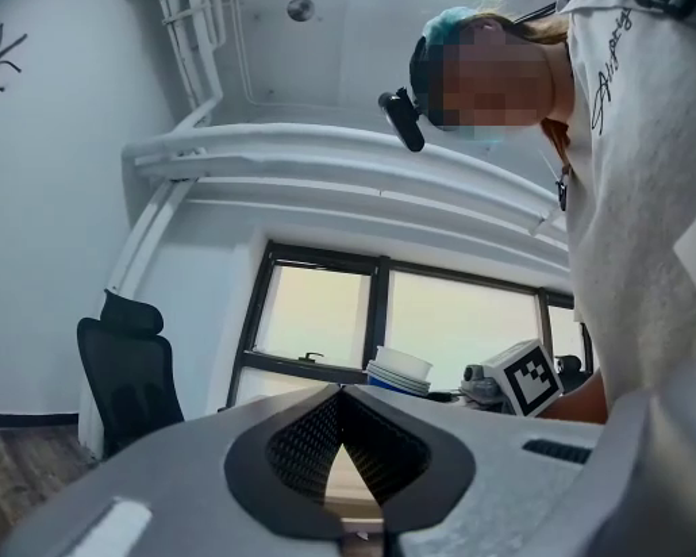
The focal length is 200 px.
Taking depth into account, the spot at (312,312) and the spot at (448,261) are 1.10 m apart.
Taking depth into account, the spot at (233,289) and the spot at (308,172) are 0.83 m apart.
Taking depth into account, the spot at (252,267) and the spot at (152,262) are 0.80 m apart.
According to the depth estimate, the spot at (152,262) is 1.16 m from the camera.
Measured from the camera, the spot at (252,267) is 1.32 m away.
